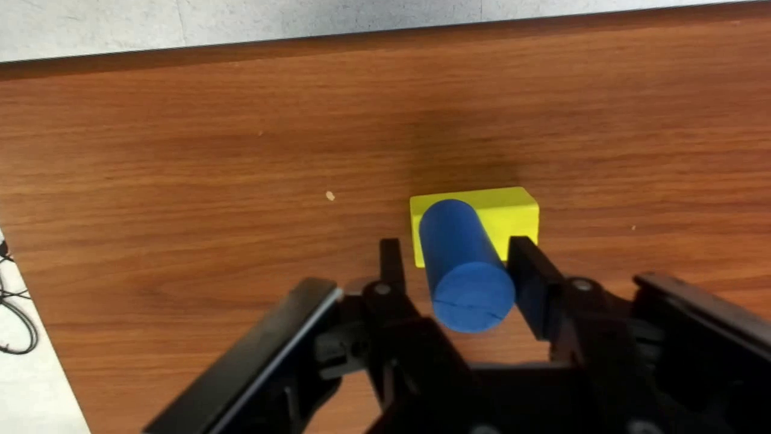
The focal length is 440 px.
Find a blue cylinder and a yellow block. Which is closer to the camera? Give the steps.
Blue cylinder: at (470, 281), depth ≈ 14.8 cm
Yellow block: at (504, 205), depth ≈ 20.3 cm
Compare the depths: 14.8 < 20.3
Answer: blue cylinder
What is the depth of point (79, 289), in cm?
26.2
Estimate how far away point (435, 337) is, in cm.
9.6
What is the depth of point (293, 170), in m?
0.230
